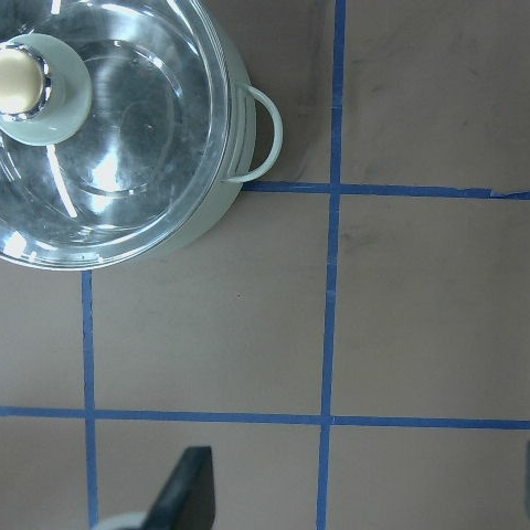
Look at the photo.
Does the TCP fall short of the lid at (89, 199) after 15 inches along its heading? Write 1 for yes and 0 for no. 0
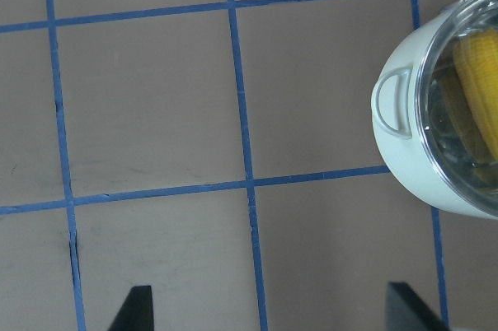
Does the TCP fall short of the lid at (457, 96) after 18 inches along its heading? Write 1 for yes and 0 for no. 0
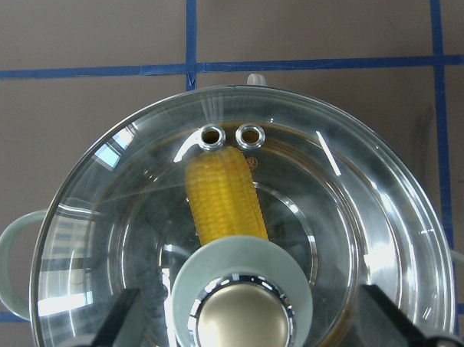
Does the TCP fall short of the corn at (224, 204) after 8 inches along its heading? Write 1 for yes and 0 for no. 0
